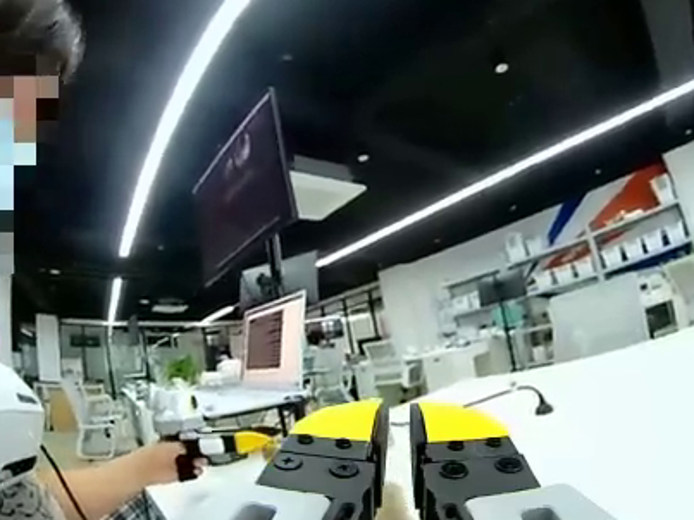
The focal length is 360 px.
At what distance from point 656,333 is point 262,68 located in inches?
166.73

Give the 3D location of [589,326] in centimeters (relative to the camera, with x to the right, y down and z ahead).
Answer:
(105.3, 31.5, 132.4)

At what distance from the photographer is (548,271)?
489.4 centimetres

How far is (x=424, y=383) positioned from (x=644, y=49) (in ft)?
13.91

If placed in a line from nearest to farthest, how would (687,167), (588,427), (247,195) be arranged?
1. (588,427)
2. (247,195)
3. (687,167)

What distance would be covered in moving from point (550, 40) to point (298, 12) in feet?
6.65

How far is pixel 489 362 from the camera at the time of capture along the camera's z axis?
3.95 metres

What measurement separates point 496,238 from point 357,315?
265.4 cm

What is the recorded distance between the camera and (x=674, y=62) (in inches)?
85.05

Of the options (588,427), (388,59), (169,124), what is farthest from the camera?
(388,59)

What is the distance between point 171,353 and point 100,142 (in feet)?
11.66

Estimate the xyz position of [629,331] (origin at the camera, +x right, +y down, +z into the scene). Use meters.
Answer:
(1.162, 0.329, 1.165)

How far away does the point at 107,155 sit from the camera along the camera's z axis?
2884 mm

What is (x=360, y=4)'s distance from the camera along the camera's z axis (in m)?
1.97

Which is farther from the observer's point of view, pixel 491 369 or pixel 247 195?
pixel 491 369

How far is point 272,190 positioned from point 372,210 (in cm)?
411.4

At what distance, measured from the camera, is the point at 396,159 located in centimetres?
385.0

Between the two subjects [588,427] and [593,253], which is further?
[593,253]

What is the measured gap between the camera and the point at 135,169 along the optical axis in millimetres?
3196

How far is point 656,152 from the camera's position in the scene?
3589mm

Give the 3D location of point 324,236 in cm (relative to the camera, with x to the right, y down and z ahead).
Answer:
(-32.7, -33.5, 527.3)

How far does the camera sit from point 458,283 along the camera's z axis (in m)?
5.72

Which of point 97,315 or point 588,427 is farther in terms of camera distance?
point 97,315
